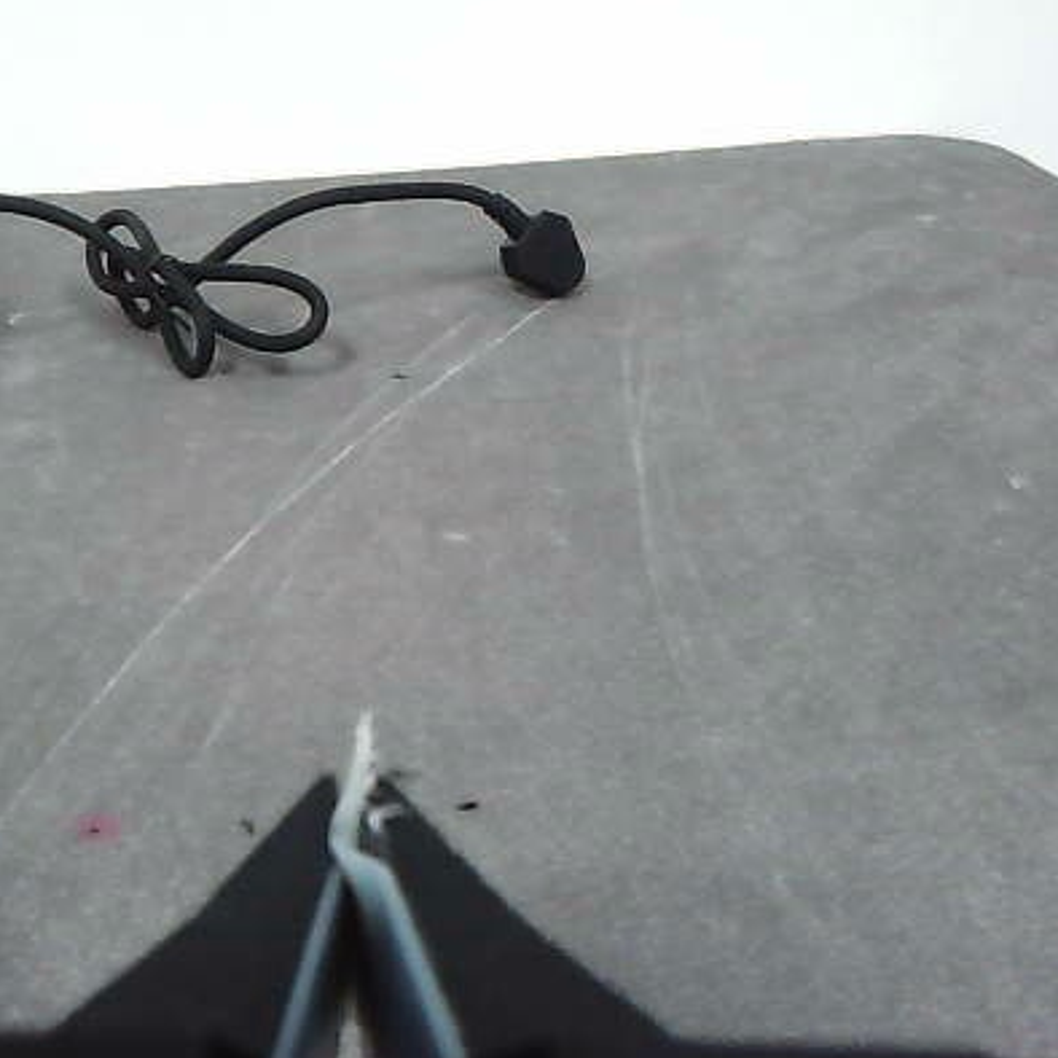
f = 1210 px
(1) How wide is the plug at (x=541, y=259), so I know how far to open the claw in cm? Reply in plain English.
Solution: My estimate is 3.4 cm.
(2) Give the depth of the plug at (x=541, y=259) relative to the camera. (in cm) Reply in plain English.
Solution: That's 53.5 cm.
